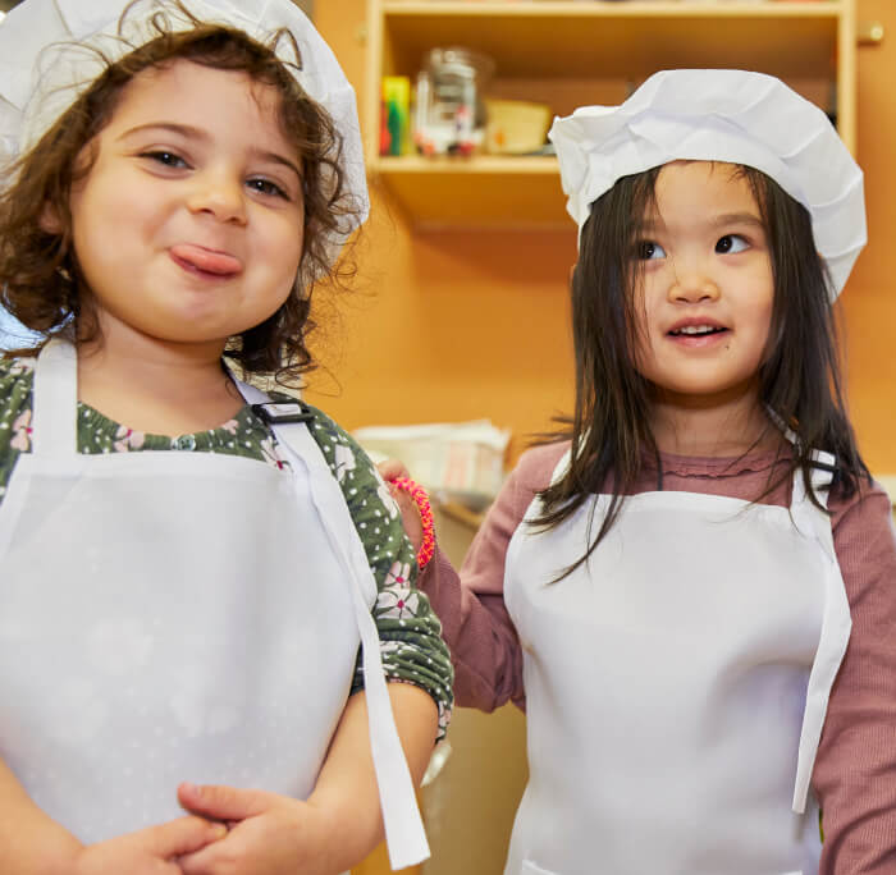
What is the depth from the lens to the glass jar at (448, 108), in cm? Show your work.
Opposite edges: (449, 48), (448, 156)
Real size across the view: about 18.9 cm
Apparent size = sqrt((449 - 448)^2 + (156 - 48)^2) = 108 px
Focal length: about 1030 px
Depth = focal length * real size / apparent size = 1030 * 18.9 / 108 = 180.2 cm
